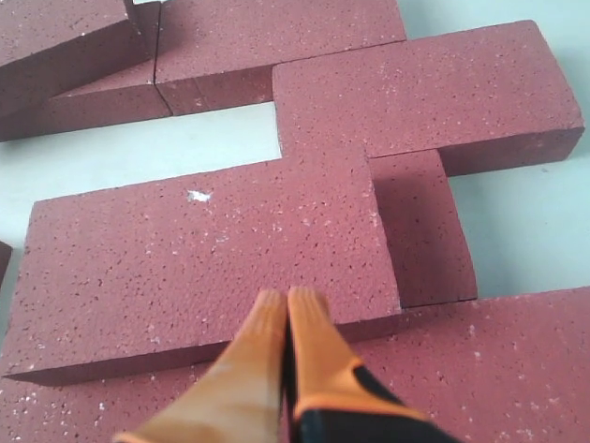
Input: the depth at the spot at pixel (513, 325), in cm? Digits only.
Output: 29.6
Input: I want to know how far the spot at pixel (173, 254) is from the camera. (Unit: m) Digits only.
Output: 0.294
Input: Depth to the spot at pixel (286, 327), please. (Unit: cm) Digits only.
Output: 9.7
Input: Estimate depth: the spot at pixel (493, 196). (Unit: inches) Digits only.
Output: 15.3
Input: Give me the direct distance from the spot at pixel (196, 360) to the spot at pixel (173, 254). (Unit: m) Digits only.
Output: 0.069
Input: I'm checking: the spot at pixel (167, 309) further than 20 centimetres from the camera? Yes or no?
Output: yes
